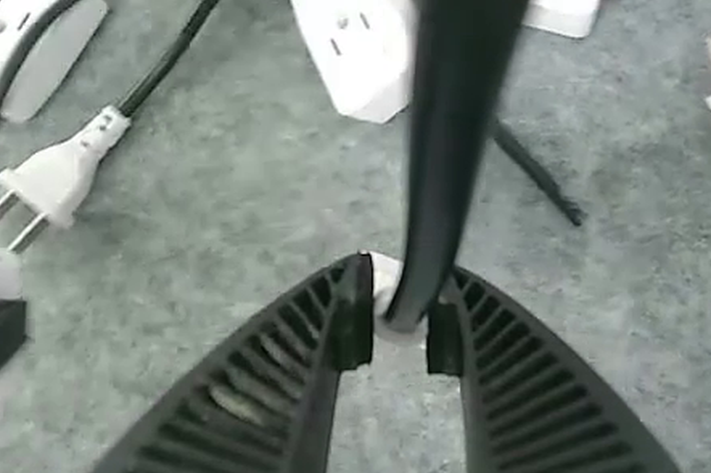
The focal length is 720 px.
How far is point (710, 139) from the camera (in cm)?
21.3
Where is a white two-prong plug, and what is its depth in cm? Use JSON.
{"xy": [53, 180], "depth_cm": 22.3}
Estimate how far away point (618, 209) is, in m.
0.21
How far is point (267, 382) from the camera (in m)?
0.10
